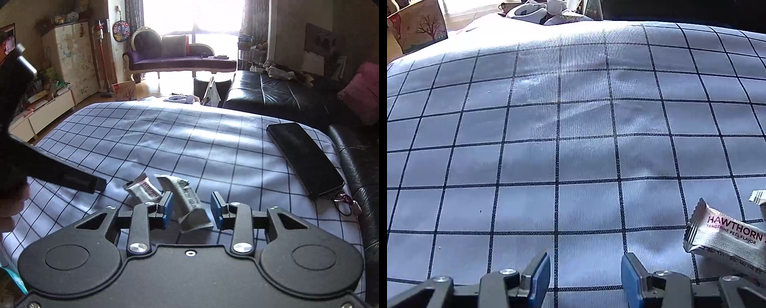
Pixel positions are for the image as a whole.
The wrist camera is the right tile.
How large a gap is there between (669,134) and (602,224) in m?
0.09

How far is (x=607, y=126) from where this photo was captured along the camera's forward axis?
0.23 m

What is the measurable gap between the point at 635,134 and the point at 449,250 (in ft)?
0.50

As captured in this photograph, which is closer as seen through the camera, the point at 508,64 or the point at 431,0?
the point at 508,64

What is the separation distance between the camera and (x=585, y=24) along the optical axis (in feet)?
1.00

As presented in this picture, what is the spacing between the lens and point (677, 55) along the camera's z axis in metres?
0.27

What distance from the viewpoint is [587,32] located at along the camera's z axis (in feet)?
0.97

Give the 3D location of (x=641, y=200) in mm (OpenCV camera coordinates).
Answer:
(42, 29, 193)

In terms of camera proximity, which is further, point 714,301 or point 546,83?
point 546,83

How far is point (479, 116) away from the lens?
0.802 feet

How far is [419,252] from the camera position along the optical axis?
0.586ft

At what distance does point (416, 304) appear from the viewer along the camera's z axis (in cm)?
7.3

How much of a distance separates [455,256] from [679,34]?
288 millimetres

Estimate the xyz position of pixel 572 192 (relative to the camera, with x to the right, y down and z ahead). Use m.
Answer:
(-0.003, 0.025, 0.200)

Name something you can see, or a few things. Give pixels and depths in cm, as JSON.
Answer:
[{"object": "hawthorn snack packet", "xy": [731, 244], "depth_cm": 15.7}]

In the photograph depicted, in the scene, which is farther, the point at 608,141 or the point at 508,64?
the point at 508,64

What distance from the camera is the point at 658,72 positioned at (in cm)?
26.0

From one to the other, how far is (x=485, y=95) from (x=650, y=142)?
145mm
